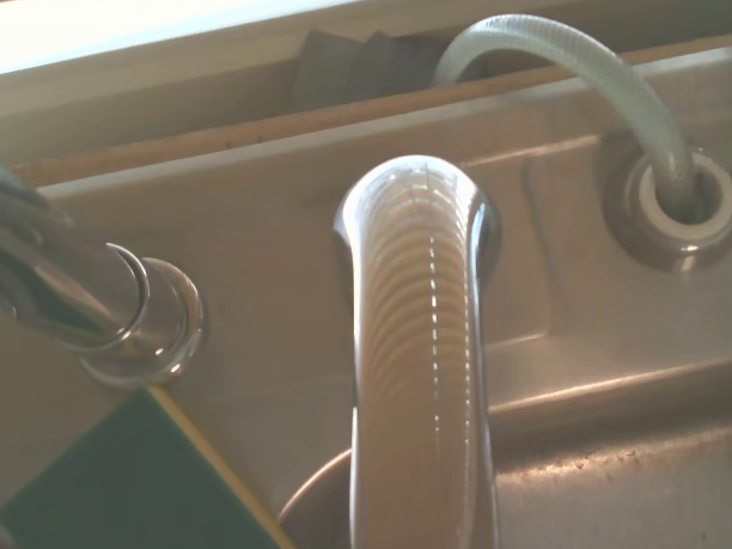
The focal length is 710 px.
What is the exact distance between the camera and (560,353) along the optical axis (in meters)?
0.267

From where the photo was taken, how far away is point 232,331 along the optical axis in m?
0.267

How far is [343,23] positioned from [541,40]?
17.0 centimetres

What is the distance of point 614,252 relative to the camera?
0.274 meters

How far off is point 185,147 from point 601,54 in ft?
0.541

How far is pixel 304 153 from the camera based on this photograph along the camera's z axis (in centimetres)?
28.6

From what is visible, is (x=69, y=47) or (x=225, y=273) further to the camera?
(x=69, y=47)

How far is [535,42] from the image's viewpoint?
273 mm

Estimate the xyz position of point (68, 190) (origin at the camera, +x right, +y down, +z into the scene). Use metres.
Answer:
(-0.117, -0.033, 0.286)

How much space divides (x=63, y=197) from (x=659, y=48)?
0.251m

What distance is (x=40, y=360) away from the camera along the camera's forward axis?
266mm

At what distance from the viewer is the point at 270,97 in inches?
17.39

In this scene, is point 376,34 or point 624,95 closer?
point 624,95

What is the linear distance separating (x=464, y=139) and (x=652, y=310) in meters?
0.097

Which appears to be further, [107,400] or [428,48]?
[428,48]

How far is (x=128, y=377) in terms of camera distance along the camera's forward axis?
25.2cm

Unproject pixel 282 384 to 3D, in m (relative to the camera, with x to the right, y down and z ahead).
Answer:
(-0.030, 0.040, 0.261)

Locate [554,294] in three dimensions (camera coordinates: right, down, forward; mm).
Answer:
(72, 8, 272)

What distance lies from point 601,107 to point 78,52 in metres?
0.280

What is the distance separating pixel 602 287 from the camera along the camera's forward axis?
27.2 centimetres

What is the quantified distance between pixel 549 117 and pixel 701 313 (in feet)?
0.310
